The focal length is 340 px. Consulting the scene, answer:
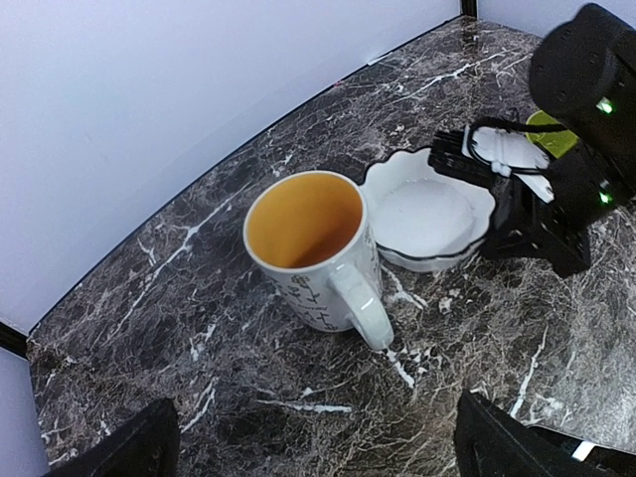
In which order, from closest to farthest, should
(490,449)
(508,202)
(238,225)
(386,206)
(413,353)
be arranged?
1. (490,449)
2. (508,202)
3. (413,353)
4. (386,206)
5. (238,225)

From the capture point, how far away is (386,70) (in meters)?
0.53

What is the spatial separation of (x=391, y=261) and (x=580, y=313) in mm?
195

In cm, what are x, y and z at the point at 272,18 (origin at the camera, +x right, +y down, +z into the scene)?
(-5.6, -33.4, 43.9)

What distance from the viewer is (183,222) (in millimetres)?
445

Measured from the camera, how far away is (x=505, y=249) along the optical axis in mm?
273

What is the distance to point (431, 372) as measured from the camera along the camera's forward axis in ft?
0.84

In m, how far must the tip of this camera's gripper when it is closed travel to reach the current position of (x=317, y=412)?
0.19

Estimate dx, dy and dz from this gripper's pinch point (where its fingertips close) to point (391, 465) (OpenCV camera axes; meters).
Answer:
(0.061, 0.122, 0.129)

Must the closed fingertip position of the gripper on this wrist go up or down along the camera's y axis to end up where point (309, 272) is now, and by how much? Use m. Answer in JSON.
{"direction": "up", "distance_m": 0.034}

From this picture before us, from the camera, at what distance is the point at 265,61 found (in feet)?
1.56

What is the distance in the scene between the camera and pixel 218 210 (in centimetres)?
43.8

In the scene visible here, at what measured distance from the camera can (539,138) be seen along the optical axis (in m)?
0.32

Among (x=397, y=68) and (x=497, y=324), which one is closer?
(x=497, y=324)

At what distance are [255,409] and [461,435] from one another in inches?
9.14

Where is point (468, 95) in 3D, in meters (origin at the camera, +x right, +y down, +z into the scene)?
(0.236, -0.215, 0.440)

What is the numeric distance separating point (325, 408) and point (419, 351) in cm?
9.3

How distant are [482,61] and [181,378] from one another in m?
0.65

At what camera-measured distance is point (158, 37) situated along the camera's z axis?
1.186 ft

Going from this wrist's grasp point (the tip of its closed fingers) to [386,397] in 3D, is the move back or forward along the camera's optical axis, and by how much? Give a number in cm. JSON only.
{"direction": "forward", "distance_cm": 16.2}

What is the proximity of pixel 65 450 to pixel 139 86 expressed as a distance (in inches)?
18.86

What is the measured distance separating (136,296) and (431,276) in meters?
0.35

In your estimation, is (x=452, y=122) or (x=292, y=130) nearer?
(x=452, y=122)

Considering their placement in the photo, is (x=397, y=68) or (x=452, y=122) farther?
(x=397, y=68)

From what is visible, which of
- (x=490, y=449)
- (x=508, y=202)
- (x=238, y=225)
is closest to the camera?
(x=490, y=449)

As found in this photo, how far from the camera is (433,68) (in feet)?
1.66

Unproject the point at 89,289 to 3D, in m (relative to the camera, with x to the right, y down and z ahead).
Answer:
(-0.323, 0.073, 0.427)
